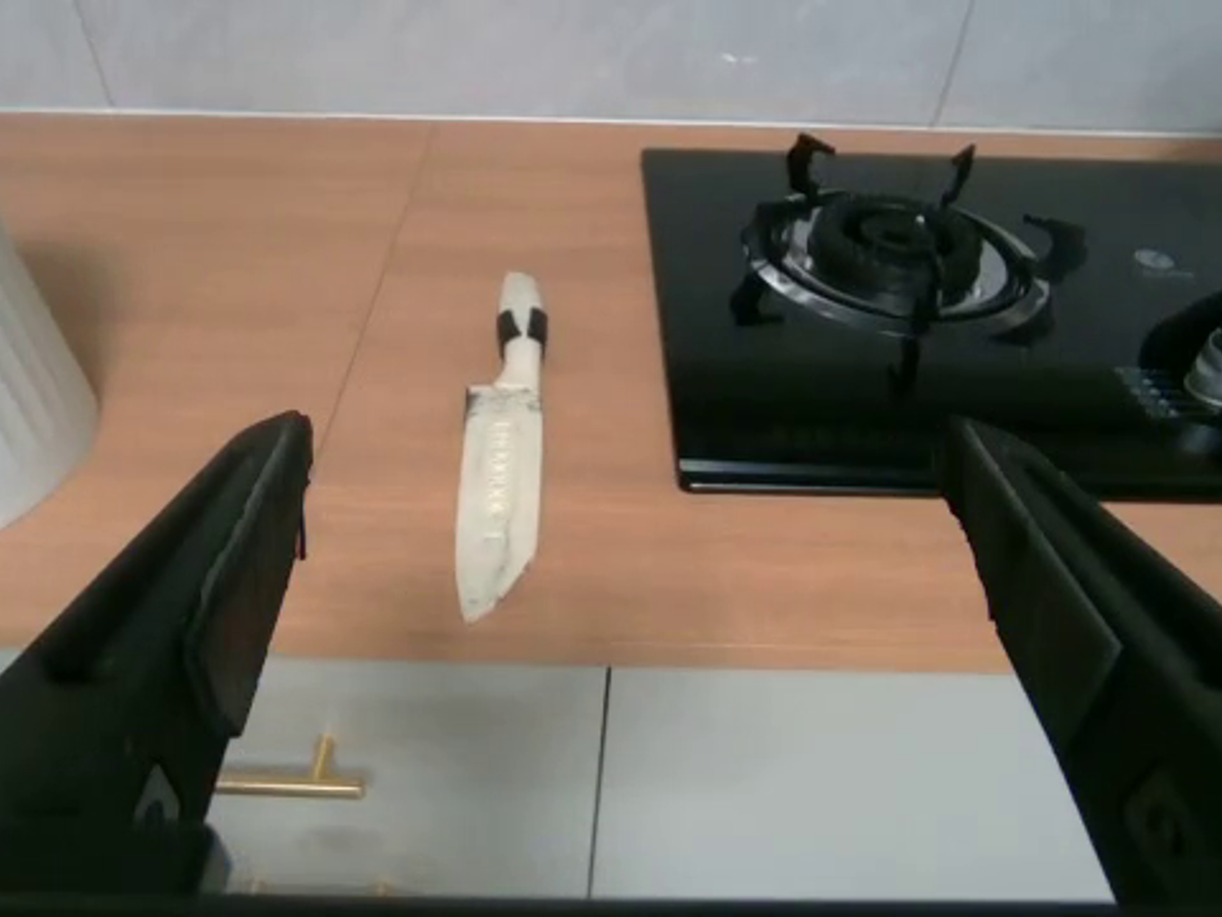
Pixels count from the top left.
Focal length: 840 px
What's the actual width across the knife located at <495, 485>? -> 4.4 centimeters.
